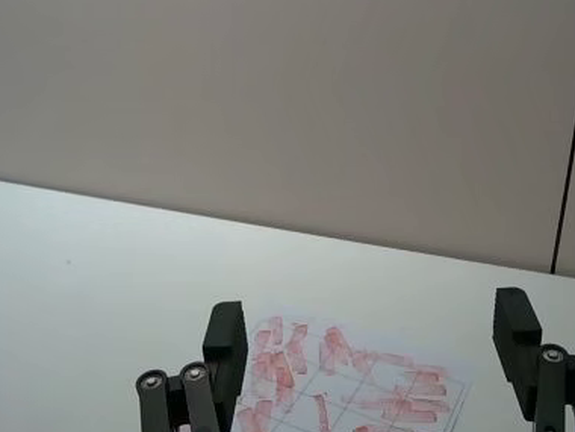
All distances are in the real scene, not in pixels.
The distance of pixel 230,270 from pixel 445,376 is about 10.0 inches.
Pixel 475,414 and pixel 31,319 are 16.2 inches apart.
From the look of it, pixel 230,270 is 25.6 inches from the camera.
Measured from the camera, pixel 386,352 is 20.9 inches away.
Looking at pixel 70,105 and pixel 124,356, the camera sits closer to pixel 124,356.
